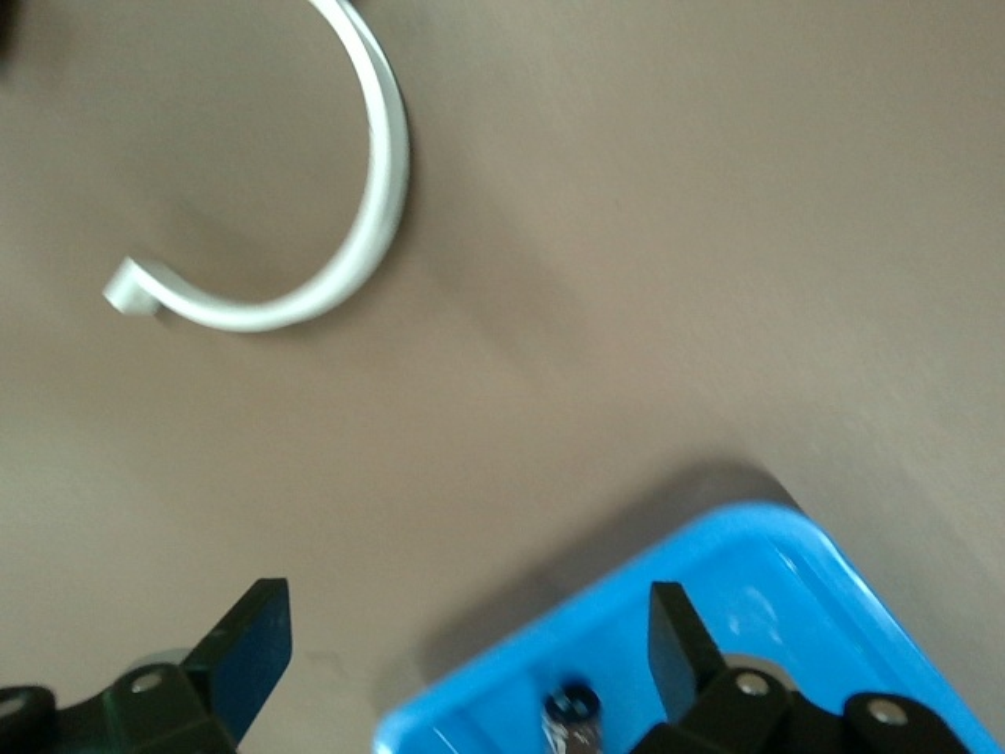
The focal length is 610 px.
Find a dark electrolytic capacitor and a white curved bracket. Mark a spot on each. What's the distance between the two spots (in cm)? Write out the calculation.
Dark electrolytic capacitor: pixel (573, 706), depth ~ 31.1 cm
White curved bracket: pixel (145, 286), depth ~ 29.3 cm
Gap in the image plane ~ 29.9 cm
Depth gap = 31.1 - 29.3 = 1.8 cm
Straight-line distance = sqrt(gap in the image plane**2 + depth gap**2) = sqrt(29.9**2 + 1.8**2) = 30.0 cm
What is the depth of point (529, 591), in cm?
31.6
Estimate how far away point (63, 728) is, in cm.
10.0
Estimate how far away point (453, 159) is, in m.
0.272
